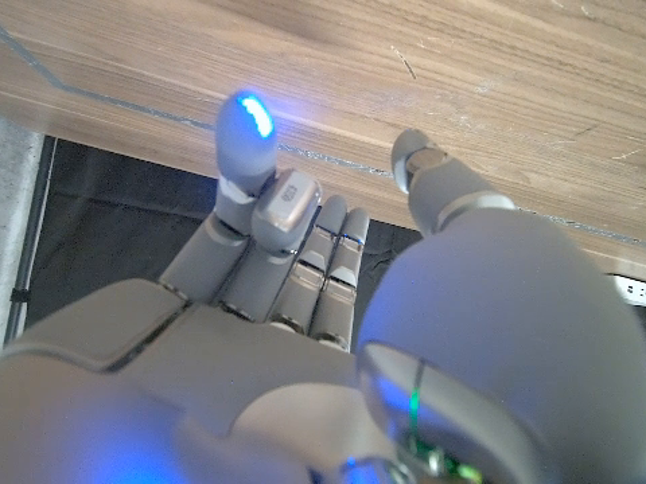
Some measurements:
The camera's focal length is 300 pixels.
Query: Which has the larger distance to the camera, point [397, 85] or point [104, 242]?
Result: point [104, 242]
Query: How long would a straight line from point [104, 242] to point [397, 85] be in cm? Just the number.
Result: 66
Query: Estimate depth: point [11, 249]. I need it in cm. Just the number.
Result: 58
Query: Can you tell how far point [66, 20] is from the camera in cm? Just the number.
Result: 25
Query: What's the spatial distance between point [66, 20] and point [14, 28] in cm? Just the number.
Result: 8
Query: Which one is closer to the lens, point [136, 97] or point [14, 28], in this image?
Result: point [14, 28]
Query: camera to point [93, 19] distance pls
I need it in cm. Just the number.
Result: 24
